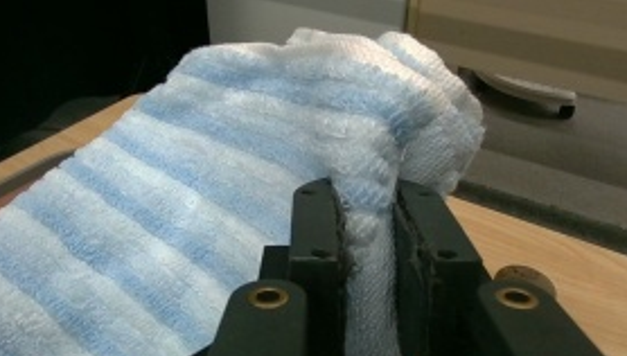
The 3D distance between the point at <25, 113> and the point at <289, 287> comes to 1.61 metres.
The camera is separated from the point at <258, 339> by 0.06 metres.
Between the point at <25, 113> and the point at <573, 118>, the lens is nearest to the point at <25, 113>.
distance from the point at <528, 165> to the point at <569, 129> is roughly 0.30 metres
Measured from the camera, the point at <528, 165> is 1.53 metres away.
